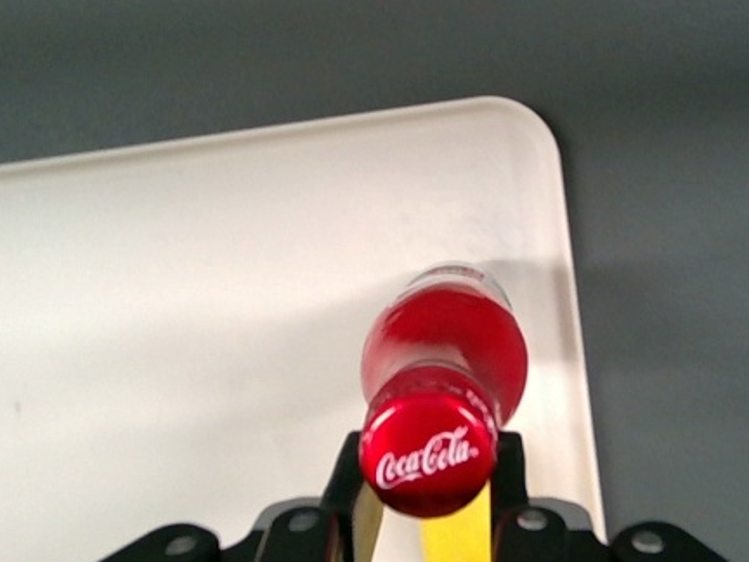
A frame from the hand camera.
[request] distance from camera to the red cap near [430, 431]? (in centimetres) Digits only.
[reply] 12.8
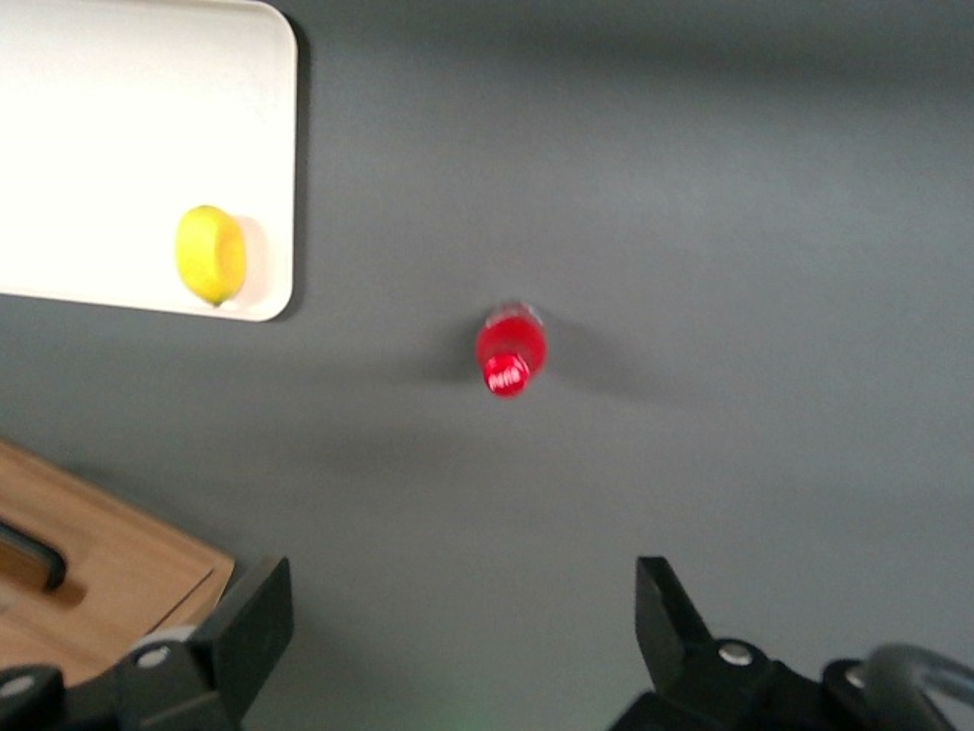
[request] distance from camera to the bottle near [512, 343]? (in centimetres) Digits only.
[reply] 37.8
